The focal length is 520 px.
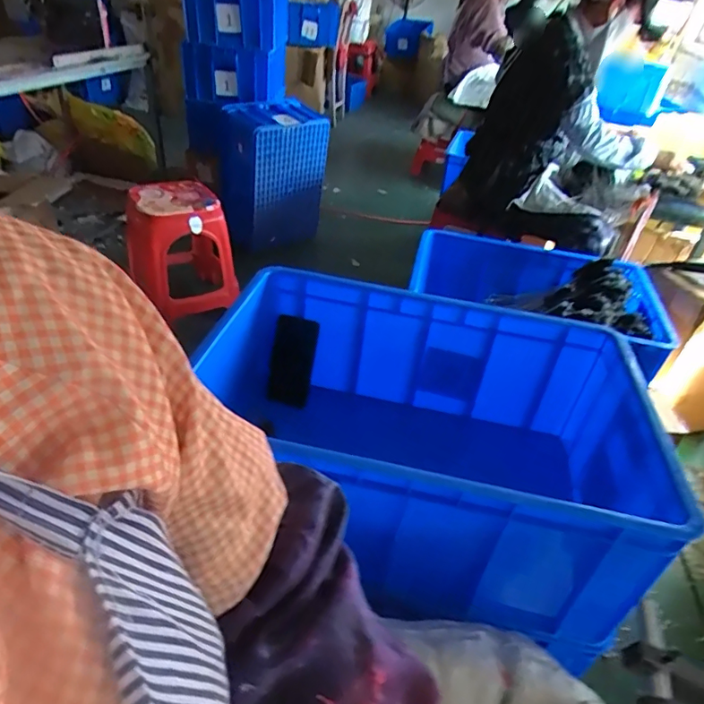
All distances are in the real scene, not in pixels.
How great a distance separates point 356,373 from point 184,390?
30.21 inches

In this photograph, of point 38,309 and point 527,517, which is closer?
point 38,309

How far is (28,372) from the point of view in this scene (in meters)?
0.17

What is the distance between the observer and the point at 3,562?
16.1cm

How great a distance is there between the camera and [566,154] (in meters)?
1.79

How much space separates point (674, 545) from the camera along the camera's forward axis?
52.2 centimetres

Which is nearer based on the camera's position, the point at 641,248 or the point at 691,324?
the point at 691,324

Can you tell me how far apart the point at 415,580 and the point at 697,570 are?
3.592 feet

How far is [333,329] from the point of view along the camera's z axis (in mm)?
965

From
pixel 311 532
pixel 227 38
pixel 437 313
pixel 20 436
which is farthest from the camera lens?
pixel 227 38

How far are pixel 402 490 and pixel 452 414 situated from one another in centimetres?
45.2

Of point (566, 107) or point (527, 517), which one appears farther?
point (566, 107)

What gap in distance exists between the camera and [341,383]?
40.45 inches

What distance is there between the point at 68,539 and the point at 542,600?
646 mm

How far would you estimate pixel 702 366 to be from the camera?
1.63 metres

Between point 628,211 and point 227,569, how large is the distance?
168.2cm

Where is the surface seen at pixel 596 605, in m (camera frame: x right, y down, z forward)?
(0.292, 0.304, 0.622)

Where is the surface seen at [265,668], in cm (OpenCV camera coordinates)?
(-4.5, 16.3, 26.8)

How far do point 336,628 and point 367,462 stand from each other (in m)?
0.29

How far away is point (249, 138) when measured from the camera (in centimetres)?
239.2

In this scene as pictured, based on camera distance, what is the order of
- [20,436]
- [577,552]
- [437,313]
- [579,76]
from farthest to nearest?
[579,76]
[437,313]
[577,552]
[20,436]

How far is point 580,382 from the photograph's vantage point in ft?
2.94

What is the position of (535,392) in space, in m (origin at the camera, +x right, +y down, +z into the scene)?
(0.336, 0.075, 0.952)
